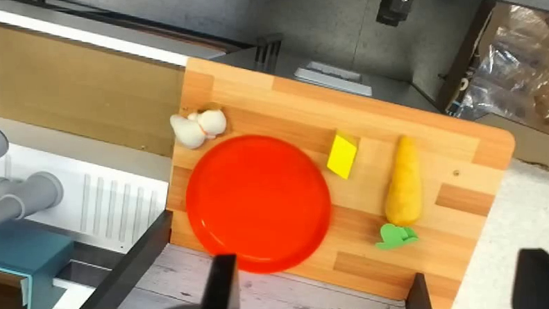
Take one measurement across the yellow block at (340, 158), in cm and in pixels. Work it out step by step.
True size ~ 4.5 cm
Edge pixels: (335, 174), (348, 136)
Size in the image = sqrt((348 - 335)**2 + (174 - 136)**2) = 40 px
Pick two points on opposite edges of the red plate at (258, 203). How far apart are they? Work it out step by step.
True size ~ 18.9 cm
Edge pixels: (193, 168), (324, 238)
Size in the image = sqrt((324 - 193)**2 + (238 - 168)**2) = 149 px
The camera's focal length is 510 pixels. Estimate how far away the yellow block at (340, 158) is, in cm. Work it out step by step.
Depth = focal length * true size / size in the image = 510 * 4.5 / 40 = 57.4 cm
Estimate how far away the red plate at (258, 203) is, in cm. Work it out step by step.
Depth = focal length * true size / size in the image = 510 * 18.9 / 149 = 64.7 cm
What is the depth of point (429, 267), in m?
0.653
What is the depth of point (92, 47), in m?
0.704
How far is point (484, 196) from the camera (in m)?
0.612
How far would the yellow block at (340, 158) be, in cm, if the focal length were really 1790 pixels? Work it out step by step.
Depth = focal length * true size / size in the image = 1790 * 4.5 / 40 = 201.4 cm
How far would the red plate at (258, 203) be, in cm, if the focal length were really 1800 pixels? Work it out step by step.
Depth = focal length * true size / size in the image = 1800 * 18.9 / 149 = 228.3 cm
